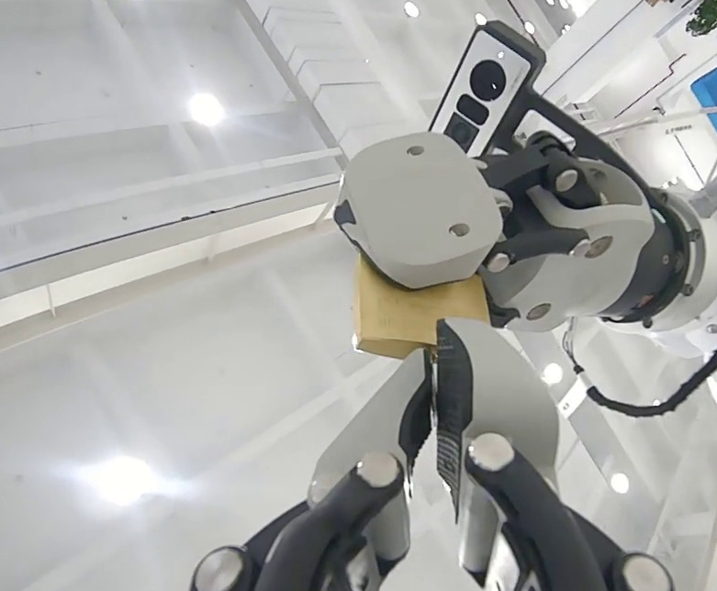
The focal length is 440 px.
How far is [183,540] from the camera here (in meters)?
2.112

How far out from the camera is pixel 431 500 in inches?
120.91

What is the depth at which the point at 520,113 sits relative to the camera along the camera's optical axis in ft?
0.657

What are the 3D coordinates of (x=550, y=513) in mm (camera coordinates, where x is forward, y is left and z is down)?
(73, -35, 39)

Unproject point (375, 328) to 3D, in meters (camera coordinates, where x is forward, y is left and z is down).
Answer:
(0.147, -0.006, 0.010)

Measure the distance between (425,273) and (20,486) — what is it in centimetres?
257.1

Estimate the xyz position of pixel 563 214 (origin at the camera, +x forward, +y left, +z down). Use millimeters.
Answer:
(184, -88, -36)

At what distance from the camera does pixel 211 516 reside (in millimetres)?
2222

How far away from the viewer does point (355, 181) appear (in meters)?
0.158

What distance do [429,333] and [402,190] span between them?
50mm

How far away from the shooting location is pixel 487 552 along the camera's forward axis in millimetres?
90

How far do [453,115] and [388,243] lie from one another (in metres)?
0.104

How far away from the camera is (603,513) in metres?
3.518

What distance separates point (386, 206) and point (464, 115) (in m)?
0.090

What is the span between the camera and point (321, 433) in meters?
2.787

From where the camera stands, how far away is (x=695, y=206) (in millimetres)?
236

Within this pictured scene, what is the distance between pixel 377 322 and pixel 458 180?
0.058 meters
